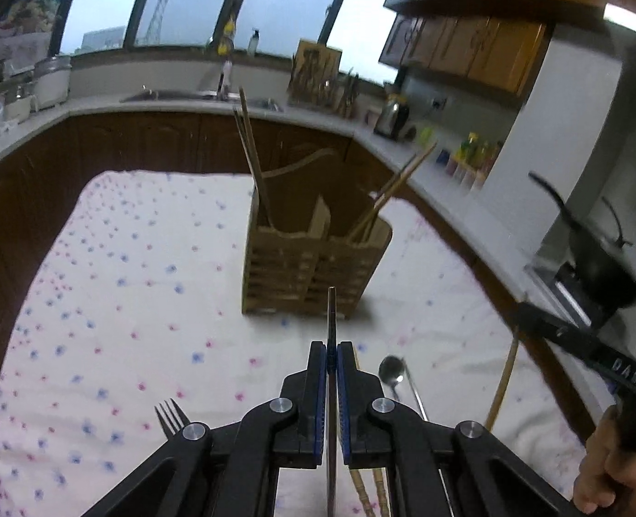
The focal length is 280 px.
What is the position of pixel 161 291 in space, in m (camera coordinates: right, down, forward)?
(-0.195, 0.037, 0.312)

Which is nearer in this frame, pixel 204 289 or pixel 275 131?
pixel 204 289

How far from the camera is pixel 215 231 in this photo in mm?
432

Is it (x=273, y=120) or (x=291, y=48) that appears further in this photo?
(x=291, y=48)

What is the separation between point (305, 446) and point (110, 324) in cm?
29.9

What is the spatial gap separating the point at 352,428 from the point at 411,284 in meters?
0.429

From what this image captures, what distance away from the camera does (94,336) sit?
23.1 cm

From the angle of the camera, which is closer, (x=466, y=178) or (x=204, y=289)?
(x=204, y=289)

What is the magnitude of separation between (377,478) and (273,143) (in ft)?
4.304

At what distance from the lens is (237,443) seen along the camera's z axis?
0.058 meters

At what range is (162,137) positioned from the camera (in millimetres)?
1056

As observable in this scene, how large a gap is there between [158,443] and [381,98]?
214.1cm

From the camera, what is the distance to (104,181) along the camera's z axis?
1.479 ft

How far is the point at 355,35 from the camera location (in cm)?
153.2

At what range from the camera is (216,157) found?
120.7cm

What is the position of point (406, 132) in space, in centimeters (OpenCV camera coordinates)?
(53.7, -79.2, 157.5)

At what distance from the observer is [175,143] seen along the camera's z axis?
3.601 feet
